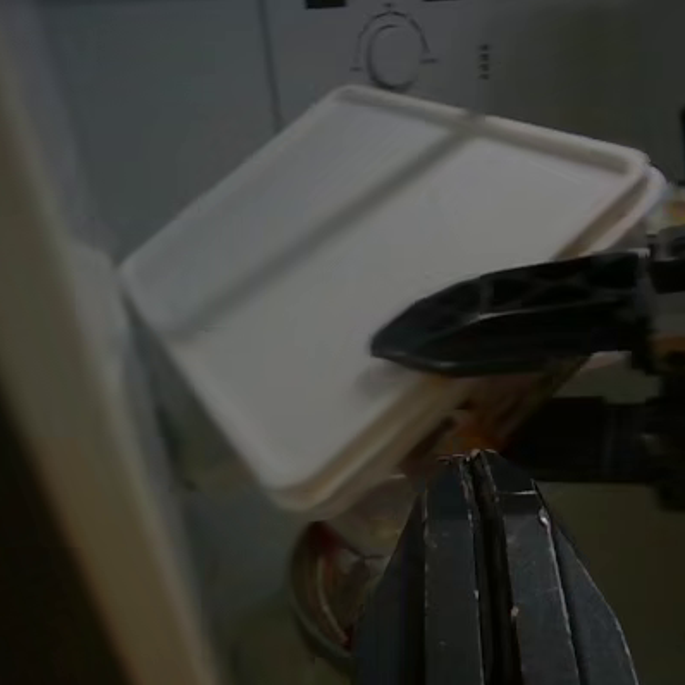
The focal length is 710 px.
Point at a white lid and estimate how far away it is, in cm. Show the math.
Position in the image: (388, 198)
Edges: (207, 407), (536, 127)
Span in the image = √((536 − 207)² + (407 − 127)²) = 432 px
True span ≈ 15.4 cm
Depth = focal length × true span / span in the image = 710 × 15.4 / 432 = 25.3 cm
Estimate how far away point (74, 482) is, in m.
0.124
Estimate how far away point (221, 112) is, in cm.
43.4
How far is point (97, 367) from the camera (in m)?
0.119
